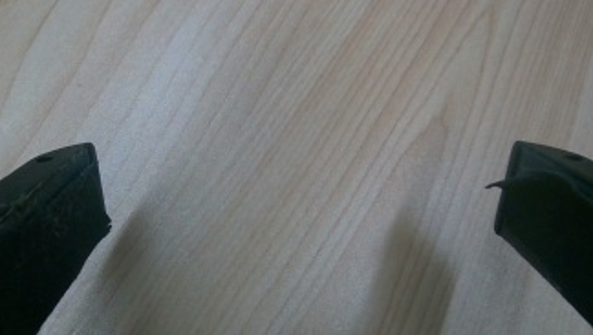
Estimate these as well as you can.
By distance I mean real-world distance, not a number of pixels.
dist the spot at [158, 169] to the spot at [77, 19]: 5.8 centimeters.
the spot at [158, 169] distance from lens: 10.5 centimeters.
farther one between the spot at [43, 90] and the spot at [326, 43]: The spot at [326, 43].
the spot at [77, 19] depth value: 11.9 centimeters.
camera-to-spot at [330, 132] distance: 11.8 centimeters.
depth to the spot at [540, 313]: 10.8 centimeters.
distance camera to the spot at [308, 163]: 11.3 centimeters.
